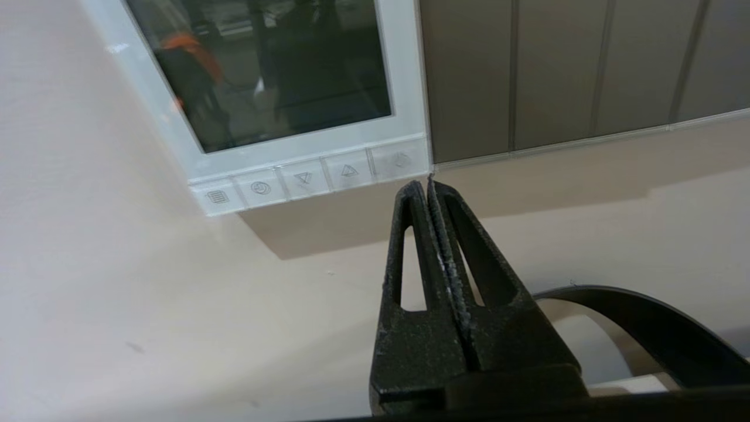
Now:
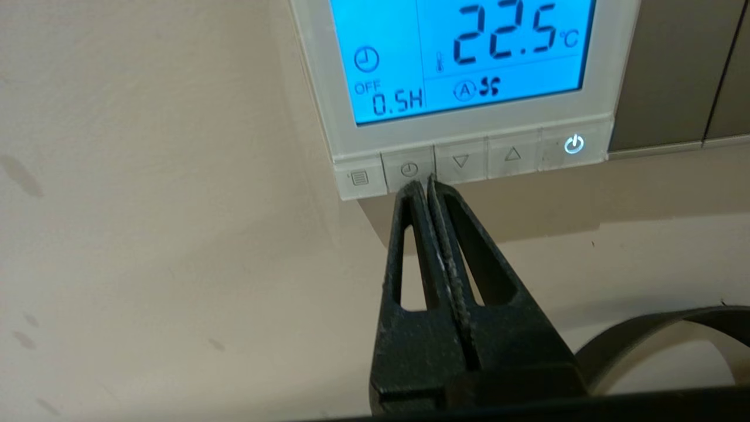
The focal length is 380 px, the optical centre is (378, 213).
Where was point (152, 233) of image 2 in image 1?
[53, 254]
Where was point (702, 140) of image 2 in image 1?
[510, 152]
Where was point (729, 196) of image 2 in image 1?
[568, 192]
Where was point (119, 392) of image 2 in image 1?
[51, 402]
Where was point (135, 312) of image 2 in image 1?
[52, 326]
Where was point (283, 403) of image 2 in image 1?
[215, 399]
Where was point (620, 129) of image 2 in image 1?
[439, 146]
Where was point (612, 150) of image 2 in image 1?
[437, 163]
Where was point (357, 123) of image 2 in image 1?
[203, 151]
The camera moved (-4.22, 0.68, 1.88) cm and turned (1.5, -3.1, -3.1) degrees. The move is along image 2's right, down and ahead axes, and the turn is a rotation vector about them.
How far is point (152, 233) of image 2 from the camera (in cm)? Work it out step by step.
Match in image 1: (53, 254)
Lens distortion: small
With the camera's turn undone = (53, 254) rotated by (-1.5, 3.1, 3.1) degrees = (84, 246)
Shift in x = 84 − 152 = -68 px
Pixels from centre = 84 − 378 = -294 px
Depth = (focal length × move right − pixels from centre × move ahead) ÷ shift = (380 × (-4.22) − (-294) × 1.88) ÷ (-68) = (-1603.6 − (-552.72)) ÷ (-68) = -1050.88 ÷ (-68) = 15.5 cm
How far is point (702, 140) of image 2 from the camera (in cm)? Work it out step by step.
Match in image 1: (510, 152)
Lens distortion: small
With the camera's turn undone = (510, 152) rotated by (-1.5, 3.1, 3.1) degrees = (536, 169)
Shift in x = 536 − 702 = -166 px
Pixels from centre = 536 − 378 = 158 px
Depth = (focal length × move right − pixels from centre × move ahead) ÷ shift = (380 × (-4.22) − 158 × 1.88) ÷ (-166) = (-1603.6 − 297.04) ÷ (-166) = -1900.64 ÷ (-166) = 11.4 cm
